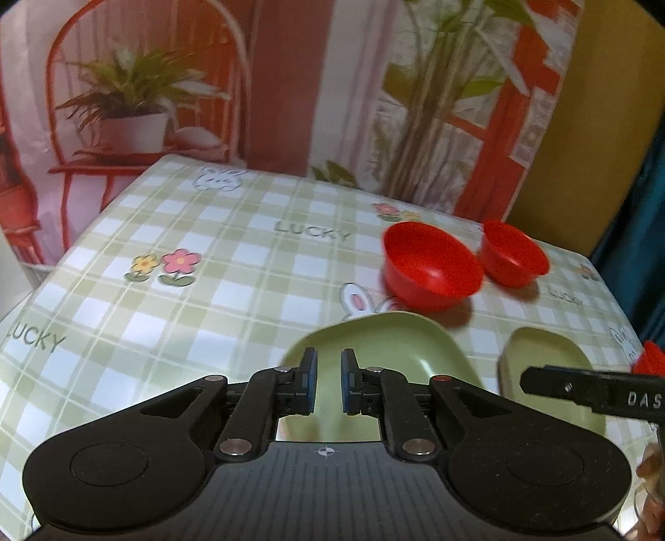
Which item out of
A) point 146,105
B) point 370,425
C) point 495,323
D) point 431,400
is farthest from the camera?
point 146,105

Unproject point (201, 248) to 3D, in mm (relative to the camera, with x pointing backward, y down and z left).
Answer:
(-314, -31, 134)

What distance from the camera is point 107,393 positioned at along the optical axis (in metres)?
0.180

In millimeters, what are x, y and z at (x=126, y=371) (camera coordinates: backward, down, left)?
(-198, 74, 157)

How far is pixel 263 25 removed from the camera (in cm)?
31.3

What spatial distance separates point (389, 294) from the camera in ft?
1.041

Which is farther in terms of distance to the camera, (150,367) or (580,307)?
(580,307)

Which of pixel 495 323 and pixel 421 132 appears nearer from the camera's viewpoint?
pixel 495 323

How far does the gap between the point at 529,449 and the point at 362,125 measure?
0.480 m

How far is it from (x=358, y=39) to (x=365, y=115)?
0.411ft

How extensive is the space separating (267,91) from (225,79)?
0.070 m

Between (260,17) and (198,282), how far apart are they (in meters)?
0.362

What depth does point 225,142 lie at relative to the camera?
18.77 inches

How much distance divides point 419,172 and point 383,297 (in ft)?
0.936

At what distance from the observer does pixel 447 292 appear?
0.324m

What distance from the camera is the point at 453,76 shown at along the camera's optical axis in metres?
0.356

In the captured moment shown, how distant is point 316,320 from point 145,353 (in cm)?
15.3

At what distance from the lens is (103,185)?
0.487 meters

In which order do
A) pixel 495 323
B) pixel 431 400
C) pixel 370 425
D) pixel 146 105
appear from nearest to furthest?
pixel 431 400 → pixel 370 425 → pixel 495 323 → pixel 146 105

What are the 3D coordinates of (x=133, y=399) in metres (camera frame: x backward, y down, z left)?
(-0.184, 0.091, 0.143)

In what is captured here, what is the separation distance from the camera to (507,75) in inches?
13.09

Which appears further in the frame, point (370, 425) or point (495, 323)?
point (495, 323)

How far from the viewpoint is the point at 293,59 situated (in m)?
0.360
